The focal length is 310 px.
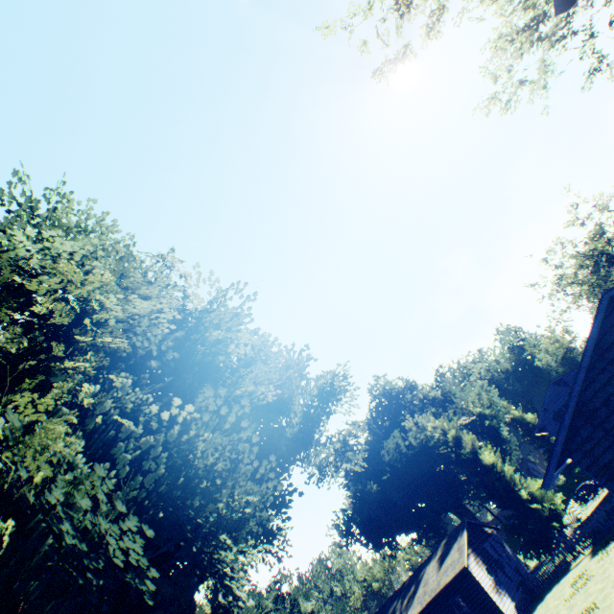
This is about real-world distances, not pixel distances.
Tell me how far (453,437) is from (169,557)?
30479mm

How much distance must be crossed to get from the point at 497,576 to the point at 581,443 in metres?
24.4

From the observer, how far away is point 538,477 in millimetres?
70938

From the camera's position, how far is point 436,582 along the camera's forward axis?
82.0 ft

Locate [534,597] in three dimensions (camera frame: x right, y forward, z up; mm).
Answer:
(18694, 25188, -23810)

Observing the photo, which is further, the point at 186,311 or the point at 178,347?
the point at 186,311

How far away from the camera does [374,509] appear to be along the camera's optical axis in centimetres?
4019

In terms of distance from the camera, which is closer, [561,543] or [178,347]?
[178,347]

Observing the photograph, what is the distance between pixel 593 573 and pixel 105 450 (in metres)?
29.3

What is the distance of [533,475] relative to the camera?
71312mm

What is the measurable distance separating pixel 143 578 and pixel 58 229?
67.7ft

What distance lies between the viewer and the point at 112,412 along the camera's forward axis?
13531mm

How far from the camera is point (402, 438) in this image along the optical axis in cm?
4625

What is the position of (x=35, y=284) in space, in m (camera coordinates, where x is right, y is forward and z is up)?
(-7.41, 8.37, 0.61)

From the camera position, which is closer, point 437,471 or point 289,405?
point 289,405

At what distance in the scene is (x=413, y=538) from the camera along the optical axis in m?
39.8

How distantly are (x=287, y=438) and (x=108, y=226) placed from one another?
21538 mm

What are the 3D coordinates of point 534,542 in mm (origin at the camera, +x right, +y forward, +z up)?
(21002, 28297, -21709)

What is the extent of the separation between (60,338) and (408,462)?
138 ft

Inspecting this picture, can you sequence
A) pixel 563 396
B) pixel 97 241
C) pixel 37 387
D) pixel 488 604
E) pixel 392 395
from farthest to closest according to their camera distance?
pixel 392 395 > pixel 563 396 > pixel 488 604 > pixel 97 241 > pixel 37 387

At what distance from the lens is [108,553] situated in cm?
1116

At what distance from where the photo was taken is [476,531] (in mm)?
29625

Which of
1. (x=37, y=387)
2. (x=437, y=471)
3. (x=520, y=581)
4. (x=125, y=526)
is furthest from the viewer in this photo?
(x=437, y=471)
